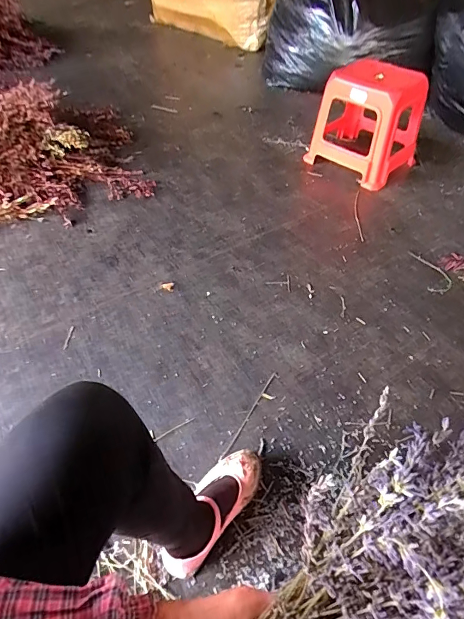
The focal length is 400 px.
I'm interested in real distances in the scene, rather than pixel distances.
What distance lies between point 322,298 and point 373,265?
224mm

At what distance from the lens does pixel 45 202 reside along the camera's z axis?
151.9cm

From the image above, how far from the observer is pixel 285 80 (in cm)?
226.7

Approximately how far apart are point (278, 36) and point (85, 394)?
8.020ft

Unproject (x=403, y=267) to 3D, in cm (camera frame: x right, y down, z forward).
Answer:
(52.4, -12.9, 123.2)

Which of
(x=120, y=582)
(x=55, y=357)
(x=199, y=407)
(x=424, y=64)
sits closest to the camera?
(x=120, y=582)

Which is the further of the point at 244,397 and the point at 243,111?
the point at 243,111

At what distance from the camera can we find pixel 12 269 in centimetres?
127.0

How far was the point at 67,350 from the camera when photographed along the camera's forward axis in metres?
1.036

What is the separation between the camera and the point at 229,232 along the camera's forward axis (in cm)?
142.9

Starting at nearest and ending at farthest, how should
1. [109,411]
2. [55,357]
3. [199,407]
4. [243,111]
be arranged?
[109,411]
[199,407]
[55,357]
[243,111]

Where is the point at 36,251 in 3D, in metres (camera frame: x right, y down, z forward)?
(-0.640, -0.188, 1.322)

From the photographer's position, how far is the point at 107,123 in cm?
245.0

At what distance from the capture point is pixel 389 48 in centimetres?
191.4

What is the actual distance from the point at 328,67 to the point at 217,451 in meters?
2.035

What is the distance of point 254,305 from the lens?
1.137 meters

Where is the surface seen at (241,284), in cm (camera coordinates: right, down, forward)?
(2.7, -7.4, 120.2)

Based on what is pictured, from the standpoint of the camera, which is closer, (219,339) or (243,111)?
(219,339)

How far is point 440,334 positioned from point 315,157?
102.8 cm

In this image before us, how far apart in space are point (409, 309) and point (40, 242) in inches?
46.82

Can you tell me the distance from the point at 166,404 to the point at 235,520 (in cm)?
28.6

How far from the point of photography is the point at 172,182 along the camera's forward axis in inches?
68.09

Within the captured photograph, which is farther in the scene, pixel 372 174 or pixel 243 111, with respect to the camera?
pixel 243 111
